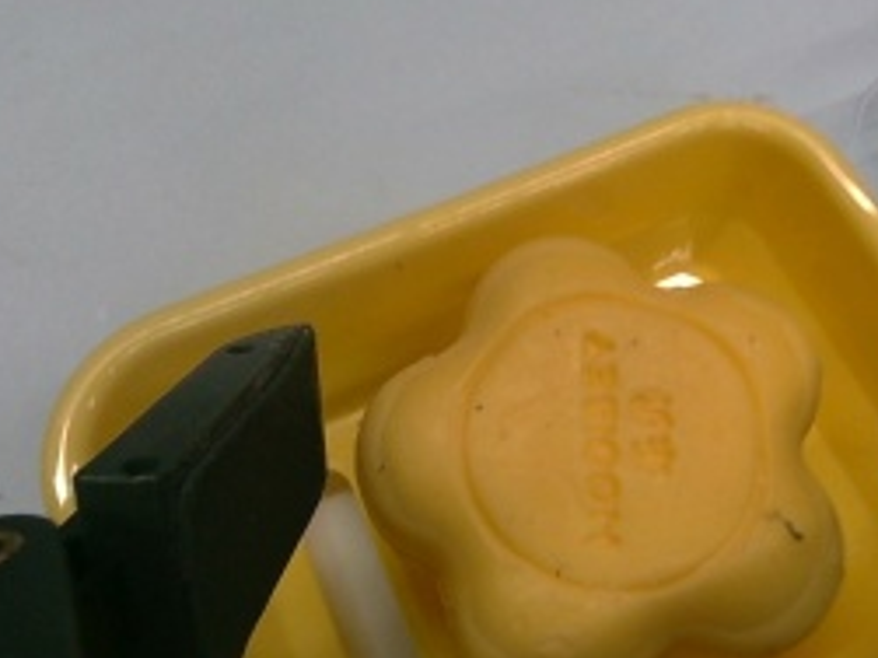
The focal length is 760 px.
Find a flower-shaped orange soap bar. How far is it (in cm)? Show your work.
Pixel: (613, 470)
Opposite edges: (395, 531), (818, 393)
Span in the image = √((818 - 395)² + (531 - 393)²) = 445 px
Real span ≈ 5.8 cm
Depth = focal length × real span / span in the image = 760 × 5.8 / 445 = 9.9 cm
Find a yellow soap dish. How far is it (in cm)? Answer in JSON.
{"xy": [767, 173], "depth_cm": 12.9}
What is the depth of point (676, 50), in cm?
17.9
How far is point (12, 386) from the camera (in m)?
0.143
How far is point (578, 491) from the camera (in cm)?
9.1
